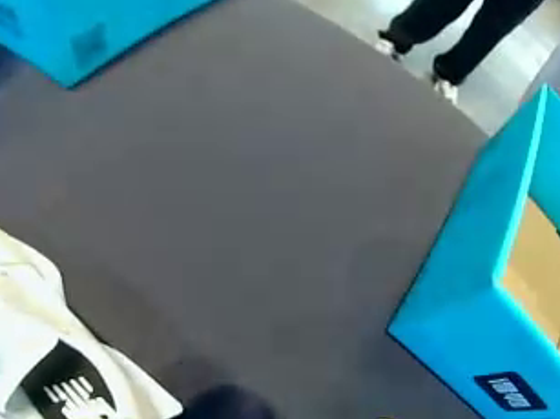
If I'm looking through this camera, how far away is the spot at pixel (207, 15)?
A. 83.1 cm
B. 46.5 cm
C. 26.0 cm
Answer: B
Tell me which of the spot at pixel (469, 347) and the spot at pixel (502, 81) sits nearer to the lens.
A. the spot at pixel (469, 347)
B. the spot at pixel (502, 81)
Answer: A
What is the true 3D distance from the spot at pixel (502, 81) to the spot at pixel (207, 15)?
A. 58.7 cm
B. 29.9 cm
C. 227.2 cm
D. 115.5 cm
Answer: C
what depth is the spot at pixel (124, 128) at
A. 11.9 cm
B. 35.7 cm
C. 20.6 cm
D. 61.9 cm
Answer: B
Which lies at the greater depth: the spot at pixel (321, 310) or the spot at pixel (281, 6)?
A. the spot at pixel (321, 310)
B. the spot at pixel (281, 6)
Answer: B
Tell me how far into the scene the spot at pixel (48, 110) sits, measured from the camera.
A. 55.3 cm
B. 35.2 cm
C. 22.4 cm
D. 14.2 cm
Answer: B
